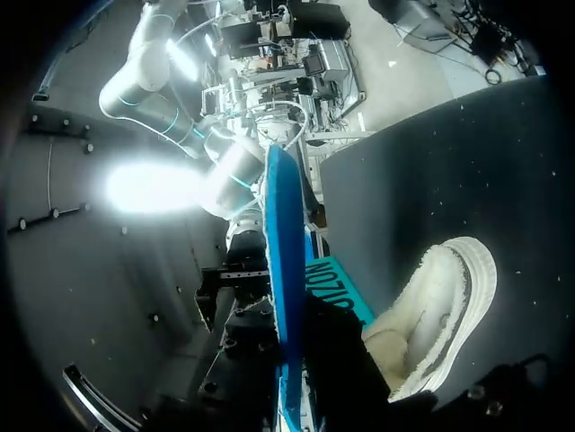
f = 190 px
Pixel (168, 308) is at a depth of 245.2cm.
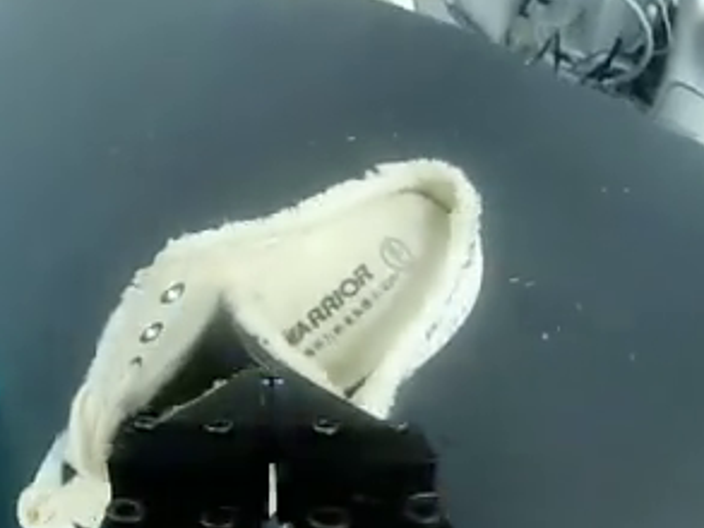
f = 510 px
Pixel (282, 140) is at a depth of 29.3cm.
